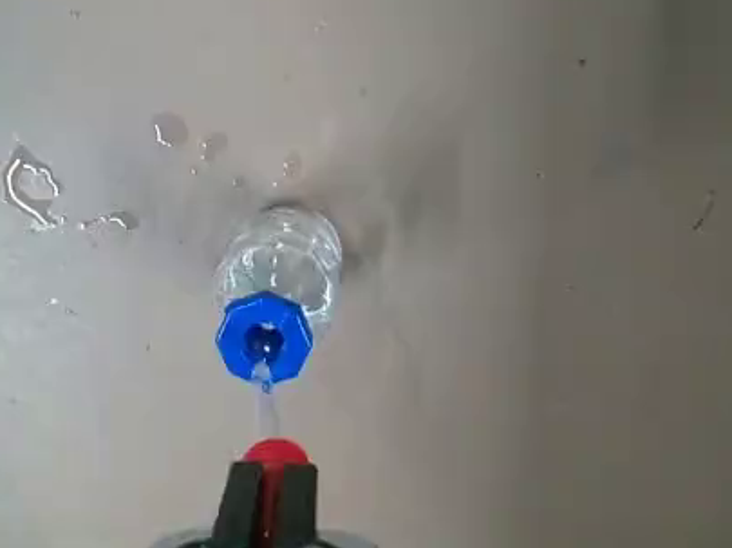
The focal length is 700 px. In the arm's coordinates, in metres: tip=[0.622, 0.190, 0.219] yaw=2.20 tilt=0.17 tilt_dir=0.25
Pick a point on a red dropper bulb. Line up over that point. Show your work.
Red dropper bulb: pixel (272, 454)
Spot straight below the gripper: (316, 293)
Gap right in the picture ≈ -0.001 m
Gap up in the picture ≈ 0.008 m, after correcting for the viewing angle (in raw pixels, the point is below the landing spot)
Picture right, in the arm's axes = (cos(yaw), sin(yaw)) = (cos(2.20), sin(2.20)) = (-0.589, 0.808)
Picture up, in the arm's axes = (-sin(yaw), cos(yaw)) = (-0.808, -0.589)
Move = gap right × picture right + gap up × picture up = -0.001 × (-0.589, 0.808) + 0.008 × (-0.808, -0.589) = (-0.006, -0.006) m
Goal = tip + move = (0.622, 0.190) + (-0.006, -0.006) = (0.616, 0.184) m
Distance to move = √((-0.006)² + (-0.006)²) = 0.008 m
Lined up before moving (within 0.02 m)? 0.008 < 0.02, so yes
